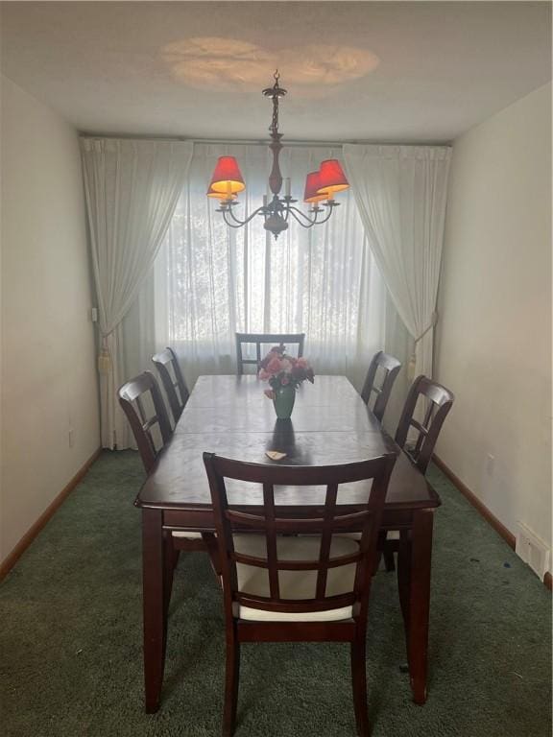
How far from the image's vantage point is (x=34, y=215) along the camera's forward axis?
2832 mm

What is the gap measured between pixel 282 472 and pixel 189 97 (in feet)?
7.81

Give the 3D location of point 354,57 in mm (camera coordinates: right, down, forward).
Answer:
(349, -1388, 2227)

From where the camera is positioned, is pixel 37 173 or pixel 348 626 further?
pixel 37 173

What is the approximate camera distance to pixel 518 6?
1758 millimetres

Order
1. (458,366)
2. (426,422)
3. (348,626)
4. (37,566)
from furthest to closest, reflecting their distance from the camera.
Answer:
1. (458,366)
2. (37,566)
3. (426,422)
4. (348,626)

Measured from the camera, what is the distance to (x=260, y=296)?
3924 mm

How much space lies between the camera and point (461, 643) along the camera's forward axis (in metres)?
2.02

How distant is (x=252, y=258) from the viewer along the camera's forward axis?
12.6 ft

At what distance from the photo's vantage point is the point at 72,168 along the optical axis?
3.46m

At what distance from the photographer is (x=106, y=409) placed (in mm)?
3982

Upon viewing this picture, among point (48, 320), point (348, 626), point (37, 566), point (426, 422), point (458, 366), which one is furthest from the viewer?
point (458, 366)

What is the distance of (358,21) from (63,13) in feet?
3.64

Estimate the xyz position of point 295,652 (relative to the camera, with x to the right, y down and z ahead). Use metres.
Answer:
(0.07, 1.11, 1.96)

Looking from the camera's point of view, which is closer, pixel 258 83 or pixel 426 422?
pixel 426 422

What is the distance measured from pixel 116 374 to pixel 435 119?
2883 millimetres

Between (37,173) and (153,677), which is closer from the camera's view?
(153,677)

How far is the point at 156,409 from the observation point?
2.38 m

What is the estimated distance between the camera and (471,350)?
3.35 meters

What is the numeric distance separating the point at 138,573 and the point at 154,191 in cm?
264

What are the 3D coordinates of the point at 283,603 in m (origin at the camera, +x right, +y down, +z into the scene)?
(0.02, 0.70, 1.50)

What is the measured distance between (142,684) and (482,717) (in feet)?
3.87

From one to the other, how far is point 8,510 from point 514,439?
270cm
